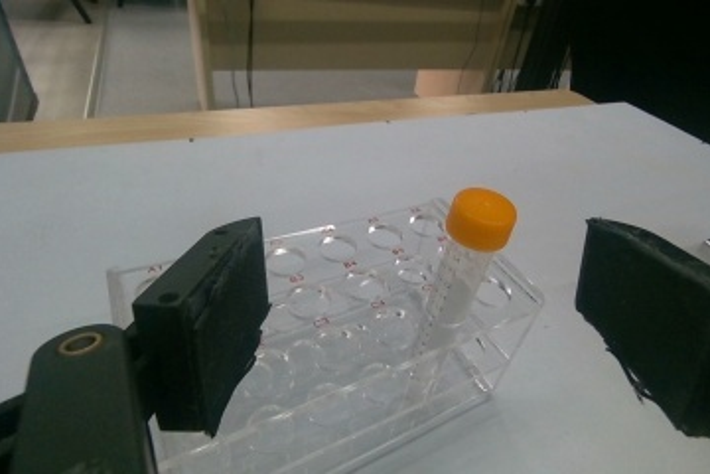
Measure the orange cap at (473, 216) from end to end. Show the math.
Actual size ≈ 1.9 cm
Opposite edges: (452, 208), (509, 230)
Size in the image = √((509 − 452)² + (230 − 208)²) = 61 px
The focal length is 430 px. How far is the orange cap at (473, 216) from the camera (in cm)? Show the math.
Depth = focal length × actual size / size in the image = 430 × 1.9 / 61 = 13.4 cm
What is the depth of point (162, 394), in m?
0.066
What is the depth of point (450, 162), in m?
0.412
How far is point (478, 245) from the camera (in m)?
0.134
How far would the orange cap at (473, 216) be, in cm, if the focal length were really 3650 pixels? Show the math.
Depth = focal length × actual size / size in the image = 3650 × 1.9 / 61 = 113.7 cm
